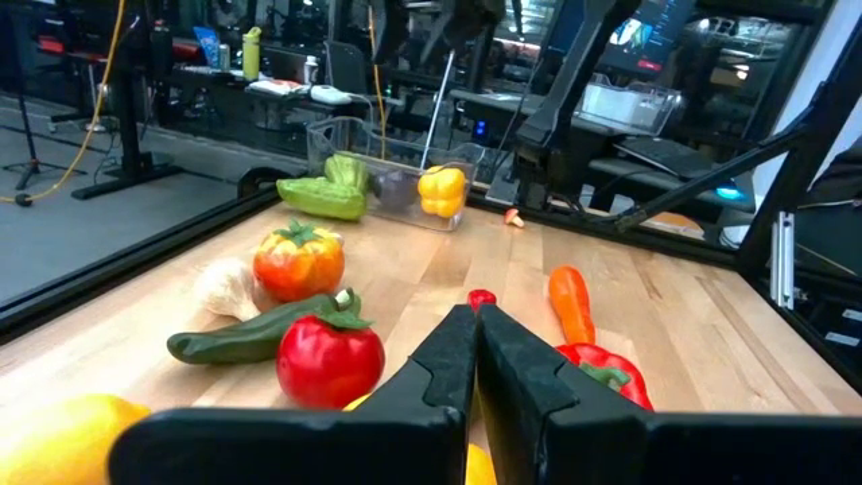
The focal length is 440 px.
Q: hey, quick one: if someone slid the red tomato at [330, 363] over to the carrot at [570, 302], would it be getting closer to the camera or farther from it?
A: farther
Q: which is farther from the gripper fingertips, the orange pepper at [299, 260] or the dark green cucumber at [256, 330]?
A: orange pepper
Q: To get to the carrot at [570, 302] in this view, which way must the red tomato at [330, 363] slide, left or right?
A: right
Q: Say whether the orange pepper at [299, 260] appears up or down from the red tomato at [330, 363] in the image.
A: up
